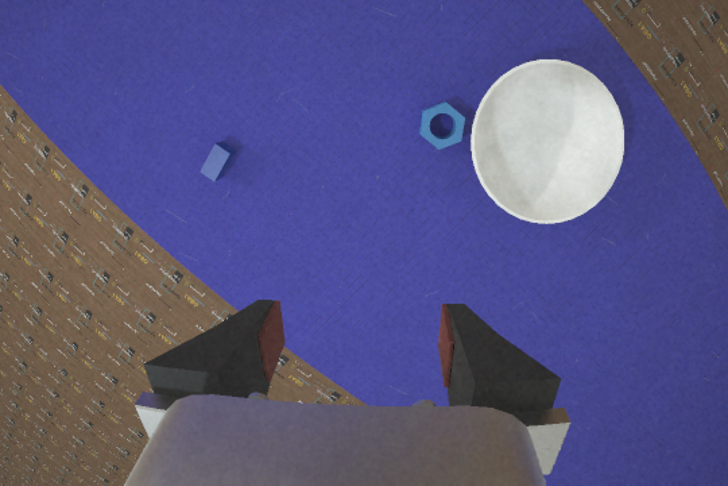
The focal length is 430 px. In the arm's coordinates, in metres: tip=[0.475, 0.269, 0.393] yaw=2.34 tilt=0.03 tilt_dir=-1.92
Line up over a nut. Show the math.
Nut: at (448, 138)
Spot straight below the gripper: (385, 163)
Error right in the image ≈ 0.058 m
Error up in the image ≈ 0.029 m
Image right, in the arm's axes = (cos(yaw), sin(yaw)) = (cos(2.34), sin(2.34)) = (-0.696, 0.718)
Image up, in the arm's axes = (-sin(yaw), cos(yaw)) = (-0.718, -0.696)
Move = error right * image right + error up * image up = 0.058 * (-0.696, 0.718) + 0.029 * (-0.718, -0.696) = (-0.061, 0.021) m
Goal = tip + move = (0.475, 0.269) + (-0.061, 0.021) = (0.414, 0.290) m
Length of the move = sqrt((-0.061)^2 + 0.021^2) = 0.065 m
Lined up before the move (within 0.02 m)? 0.065 >= 0.02, so no
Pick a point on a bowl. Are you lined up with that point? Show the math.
Bowl: at (548, 141)
Spot straight below the gripper: (385, 163)
Error right in the image ≈ 0.161 m
Error up in the image ≈ 0.030 m
Image right, in the arm's axes = (cos(yaw), sin(yaw)) = (cos(2.34), sin(2.34)) = (-0.696, 0.718)
Image up, in the arm's axes = (-sin(yaw), cos(yaw)) = (-0.718, -0.696)
Move = error right * image right + error up * image up = 0.161 * (-0.696, 0.718) + 0.030 * (-0.718, -0.696) = (-0.134, 0.095) m
Goal = tip + move = (0.475, 0.269) + (-0.134, 0.095) = (0.341, 0.364) m
Length of the move = sqrt((-0.134)^2 + 0.095^2) = 0.164 m
Lined up (within 0.02 m)? 0.164 >= 0.02, so no
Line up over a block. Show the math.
Block: at (217, 161)
Spot straight below the gripper: (385, 163)
Error right in the image ≈ -0.167 m
Error up in the image ≈ 0.009 m
Image right, in the arm's axes = (cos(yaw), sin(yaw)) = (cos(2.34), sin(2.34)) = (-0.696, 0.718)
Image up, in the arm's axes = (-sin(yaw), cos(yaw)) = (-0.718, -0.696)
Move = error right * image right + error up * image up = -0.167 * (-0.696, 0.718) + 0.009 * (-0.718, -0.696) = (0.110, -0.126) m
Goal = tip + move = (0.475, 0.269) + (0.110, -0.126) = (0.585, 0.143) m
Length of the move = sqrt(0.110^2 + (-0.126)^2) = 0.167 m
Lined up before the move (within 0.02 m)? 0.167 >= 0.02, so no
